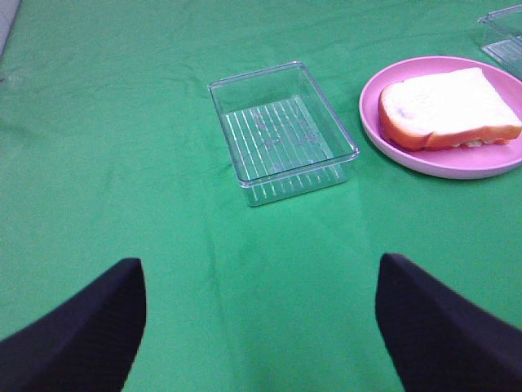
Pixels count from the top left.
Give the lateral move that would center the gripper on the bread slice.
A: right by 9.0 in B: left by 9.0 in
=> A
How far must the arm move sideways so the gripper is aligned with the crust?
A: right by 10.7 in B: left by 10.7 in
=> A
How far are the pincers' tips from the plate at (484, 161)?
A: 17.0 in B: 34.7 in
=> A
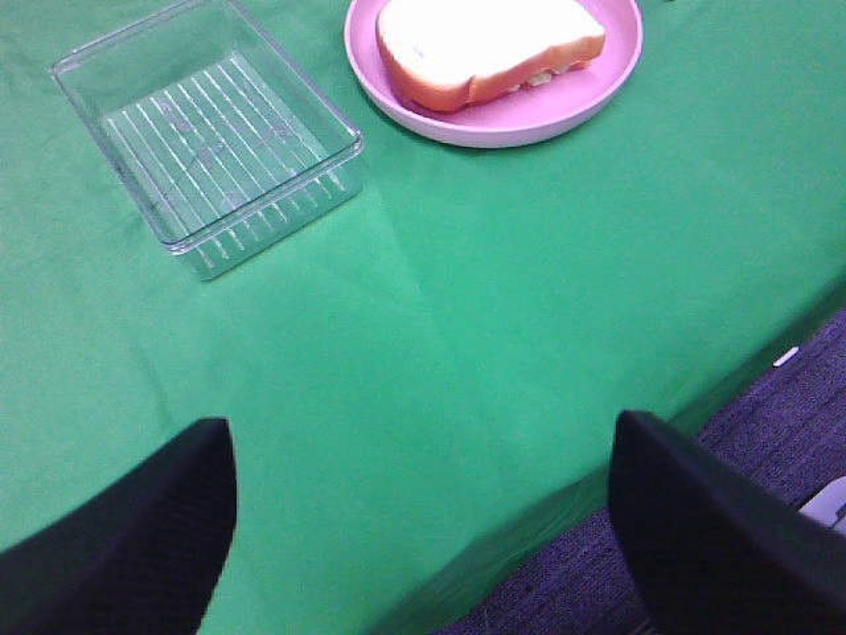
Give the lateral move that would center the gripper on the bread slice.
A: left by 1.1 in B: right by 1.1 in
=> B
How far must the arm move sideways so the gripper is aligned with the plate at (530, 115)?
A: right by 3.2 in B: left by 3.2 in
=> A
